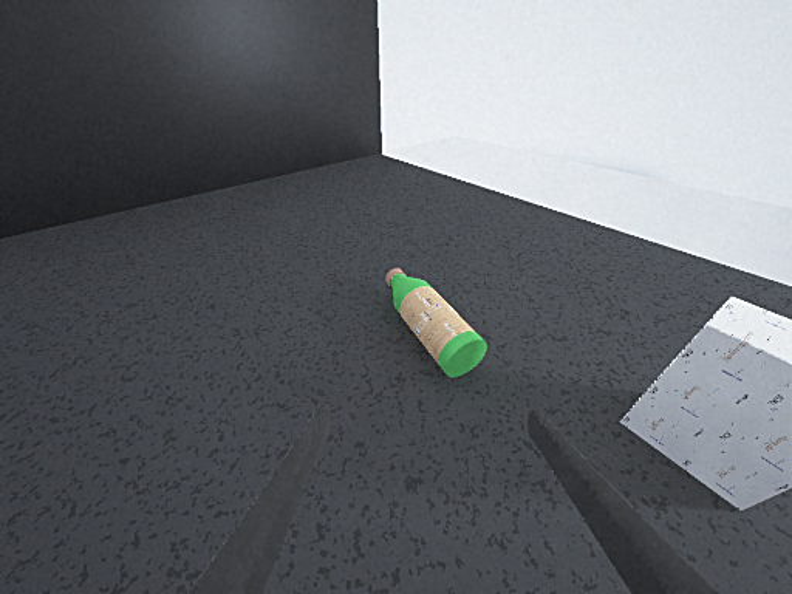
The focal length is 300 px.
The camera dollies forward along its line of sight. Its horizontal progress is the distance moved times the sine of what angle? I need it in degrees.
51
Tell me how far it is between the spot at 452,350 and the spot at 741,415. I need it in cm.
22.6
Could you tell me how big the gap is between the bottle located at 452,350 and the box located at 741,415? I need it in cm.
14.7
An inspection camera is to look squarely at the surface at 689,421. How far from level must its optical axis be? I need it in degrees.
0
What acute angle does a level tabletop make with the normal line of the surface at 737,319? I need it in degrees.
90
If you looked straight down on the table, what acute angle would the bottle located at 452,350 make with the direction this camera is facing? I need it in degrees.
27
